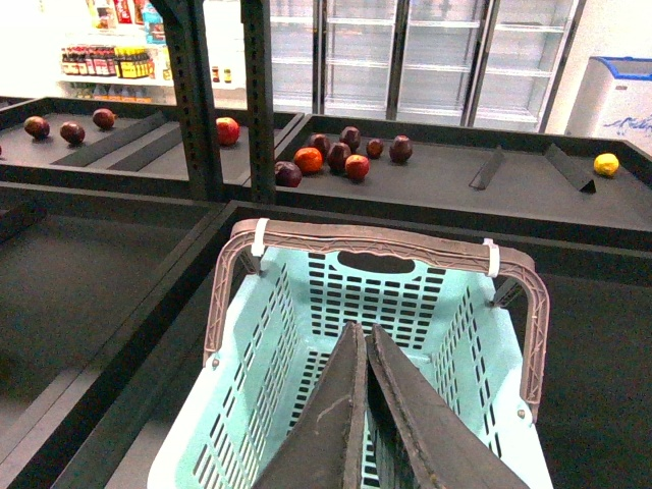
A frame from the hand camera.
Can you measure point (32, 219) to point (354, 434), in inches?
46.4 in.
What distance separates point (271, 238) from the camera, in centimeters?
35.8 cm.
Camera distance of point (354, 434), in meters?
0.064 m.
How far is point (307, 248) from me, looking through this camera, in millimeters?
355 mm.
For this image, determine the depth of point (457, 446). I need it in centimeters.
6.2 cm.
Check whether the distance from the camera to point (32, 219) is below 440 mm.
Nope.
